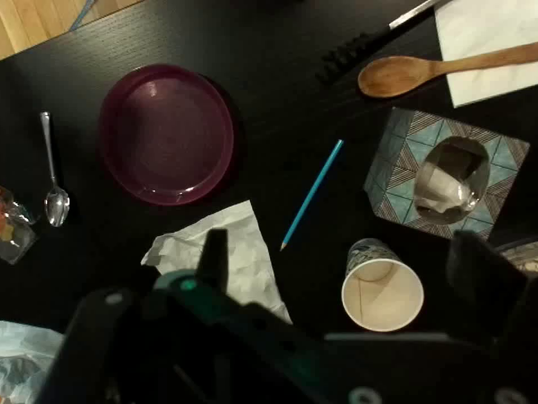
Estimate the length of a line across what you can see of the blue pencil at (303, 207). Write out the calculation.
True size ≈ 17.0 cm
Endpoints: (280, 249), (341, 140)
Size in pixels = √((341 − 280)² + (249 − 140)²) = 125 px
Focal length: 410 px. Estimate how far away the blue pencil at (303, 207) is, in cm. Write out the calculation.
Distance = focal length × true size ÷ size in pixels = 410 × 17.0 ÷ 125 = 55.8 cm
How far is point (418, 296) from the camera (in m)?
0.46
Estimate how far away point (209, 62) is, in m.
0.54
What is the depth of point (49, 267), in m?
0.64
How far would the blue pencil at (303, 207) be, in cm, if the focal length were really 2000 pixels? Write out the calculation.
Distance = focal length × true size ÷ size in pixels = 2000 × 17.0 ÷ 125 = 272.0 cm
